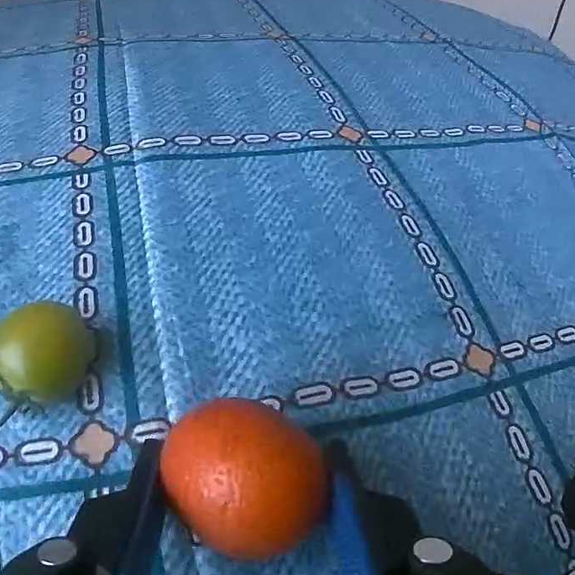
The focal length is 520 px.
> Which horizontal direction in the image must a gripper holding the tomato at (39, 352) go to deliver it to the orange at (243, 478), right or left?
right
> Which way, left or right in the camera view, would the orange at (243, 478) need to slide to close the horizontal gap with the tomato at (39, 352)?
left
